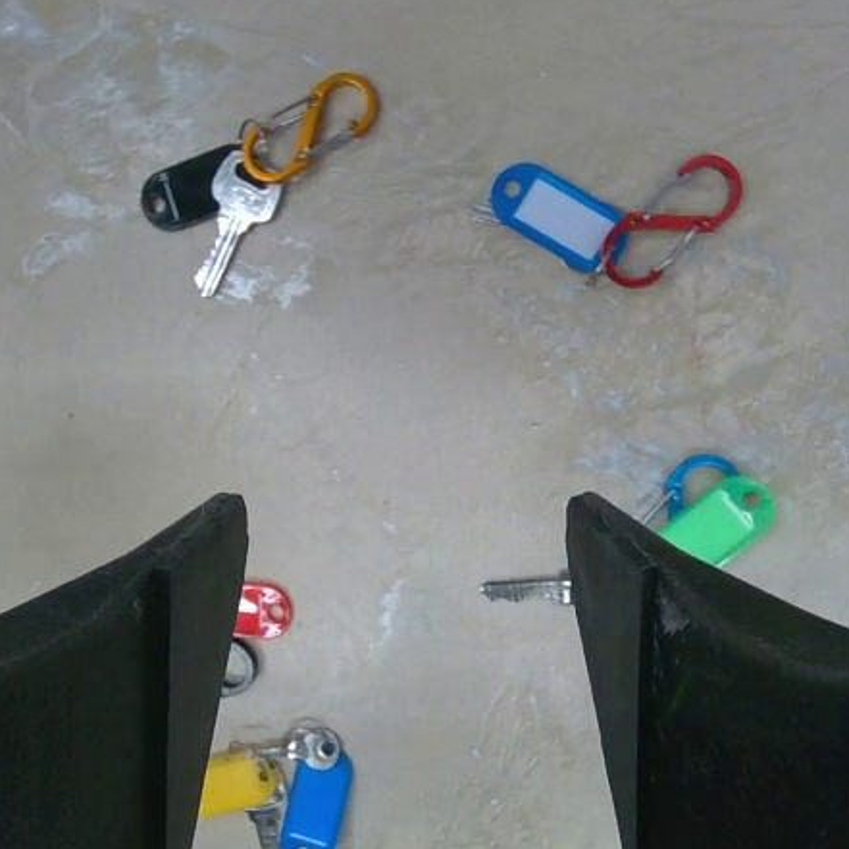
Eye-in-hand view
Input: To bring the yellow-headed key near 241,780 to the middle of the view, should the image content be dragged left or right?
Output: right
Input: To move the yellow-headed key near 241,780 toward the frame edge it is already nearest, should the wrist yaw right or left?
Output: right
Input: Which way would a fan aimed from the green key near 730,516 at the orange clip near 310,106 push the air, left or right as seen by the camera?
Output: left
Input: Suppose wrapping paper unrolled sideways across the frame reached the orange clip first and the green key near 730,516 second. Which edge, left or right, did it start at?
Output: left
